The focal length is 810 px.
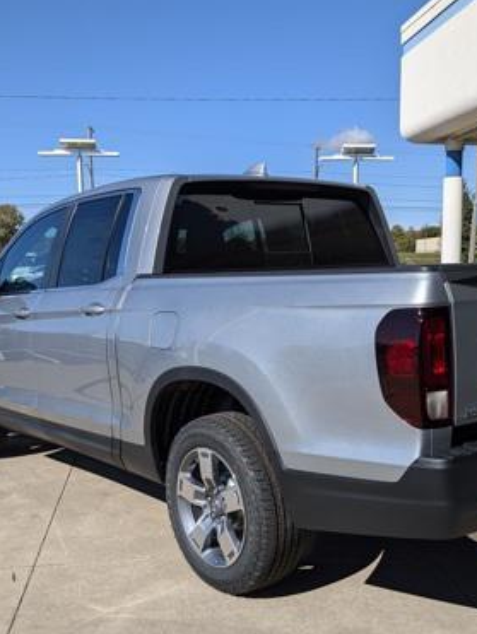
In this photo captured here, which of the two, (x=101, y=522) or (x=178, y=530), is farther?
(x=101, y=522)

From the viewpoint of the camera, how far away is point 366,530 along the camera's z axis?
114 inches

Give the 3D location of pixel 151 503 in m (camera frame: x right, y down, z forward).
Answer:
(-0.53, 1.14, 4.96)

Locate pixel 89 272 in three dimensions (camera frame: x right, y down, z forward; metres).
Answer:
(-0.83, -0.24, 4.64)

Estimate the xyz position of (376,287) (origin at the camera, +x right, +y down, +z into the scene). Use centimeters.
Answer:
(48, -10, 278)

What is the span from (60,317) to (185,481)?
1.51 metres

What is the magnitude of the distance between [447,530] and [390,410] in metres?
0.45

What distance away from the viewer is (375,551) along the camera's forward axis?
408 centimetres

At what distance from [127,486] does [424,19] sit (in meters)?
14.1

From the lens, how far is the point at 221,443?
3408 mm

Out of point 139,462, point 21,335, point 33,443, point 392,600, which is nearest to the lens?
point 392,600

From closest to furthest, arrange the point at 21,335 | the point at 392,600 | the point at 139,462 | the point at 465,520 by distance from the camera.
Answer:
the point at 465,520, the point at 392,600, the point at 139,462, the point at 21,335

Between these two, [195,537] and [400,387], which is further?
[195,537]

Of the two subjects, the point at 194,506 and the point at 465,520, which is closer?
the point at 465,520

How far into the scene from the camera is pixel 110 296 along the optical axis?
4.29m

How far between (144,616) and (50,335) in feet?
6.54

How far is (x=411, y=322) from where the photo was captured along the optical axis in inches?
105

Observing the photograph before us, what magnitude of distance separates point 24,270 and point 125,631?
9.32 ft

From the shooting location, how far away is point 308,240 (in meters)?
4.70

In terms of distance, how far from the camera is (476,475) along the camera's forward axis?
2.68m

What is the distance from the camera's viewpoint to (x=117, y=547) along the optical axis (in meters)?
4.20

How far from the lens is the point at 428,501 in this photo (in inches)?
105

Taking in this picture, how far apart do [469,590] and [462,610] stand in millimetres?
214
